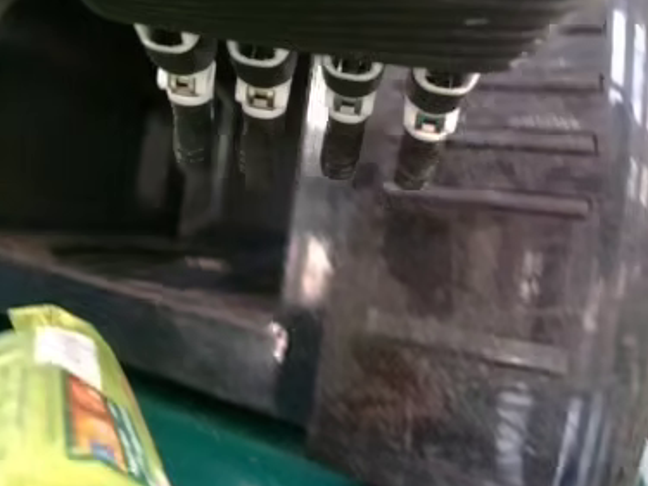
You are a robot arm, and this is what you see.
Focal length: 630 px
farther object (the pack located at (50, 479) | the spot at pixel (398, 255)): the spot at pixel (398, 255)
the pack located at (50, 479) to the spot at pixel (398, 255) straight line: 0.129 meters
greater camera distance (the spot at pixel (489, 441), the spot at pixel (258, 343)): the spot at pixel (258, 343)
3D distance between the spot at pixel (258, 343) and the spot at pixel (127, 310): 0.079 meters
